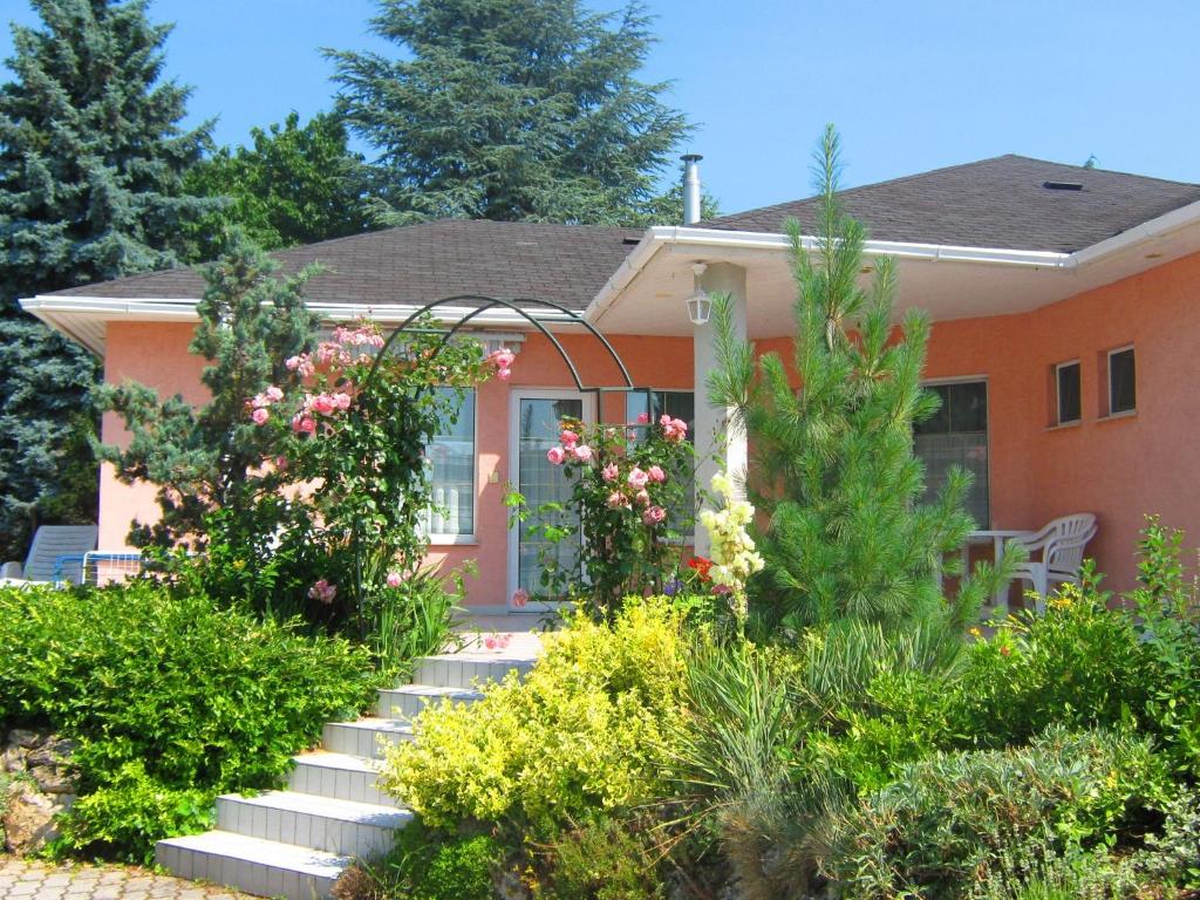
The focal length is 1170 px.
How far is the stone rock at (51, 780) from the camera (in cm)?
684.8
